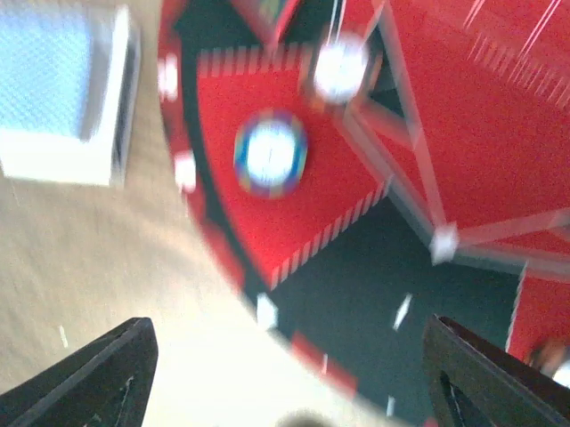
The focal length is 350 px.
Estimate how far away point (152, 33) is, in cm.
21.8
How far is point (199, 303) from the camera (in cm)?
20.3
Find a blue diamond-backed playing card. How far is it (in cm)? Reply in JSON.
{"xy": [44, 48], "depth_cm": 17.8}
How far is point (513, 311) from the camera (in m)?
0.190
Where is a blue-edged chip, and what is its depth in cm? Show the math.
Position in the image: (270, 156)
Opposite edges: (266, 196), (274, 111)
Size in the image = √((274 - 266)² + (196 - 111)²) = 85 px
Actual size ≈ 5.1 cm
Depth = focal length × actual size / size in the image = 350 × 5.1 / 85 = 21.0 cm
